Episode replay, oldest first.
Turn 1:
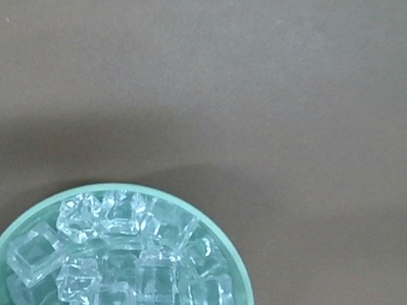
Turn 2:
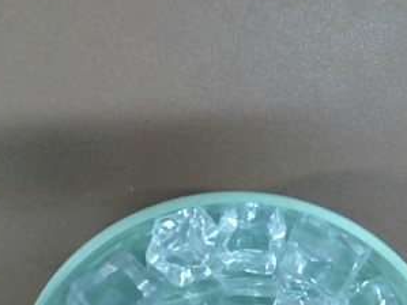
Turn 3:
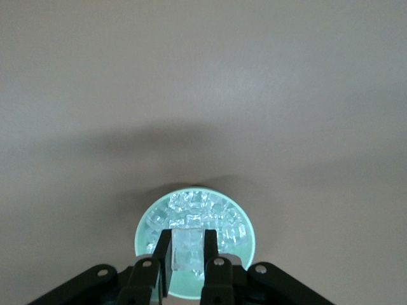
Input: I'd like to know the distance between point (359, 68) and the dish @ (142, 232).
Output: Roughly 12.8 in
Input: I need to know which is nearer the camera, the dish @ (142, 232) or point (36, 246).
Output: The dish @ (142, 232)
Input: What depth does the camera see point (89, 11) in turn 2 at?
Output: Roughly 7.7 in
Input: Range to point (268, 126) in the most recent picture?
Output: Roughly 12.1 in
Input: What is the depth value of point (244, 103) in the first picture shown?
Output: Roughly 10.4 in
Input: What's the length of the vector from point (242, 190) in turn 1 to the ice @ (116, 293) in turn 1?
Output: Roughly 3.6 in
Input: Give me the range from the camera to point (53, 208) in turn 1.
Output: Roughly 8.3 in
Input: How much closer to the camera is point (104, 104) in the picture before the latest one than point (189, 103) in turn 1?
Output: 2.4 in
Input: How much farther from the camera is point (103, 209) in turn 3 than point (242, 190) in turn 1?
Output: 1.9 in
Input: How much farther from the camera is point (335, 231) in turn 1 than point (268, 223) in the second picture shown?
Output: 4.9 in
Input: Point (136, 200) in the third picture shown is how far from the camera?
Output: Roughly 12.5 in
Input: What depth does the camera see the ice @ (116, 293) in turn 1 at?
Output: Roughly 9.1 in
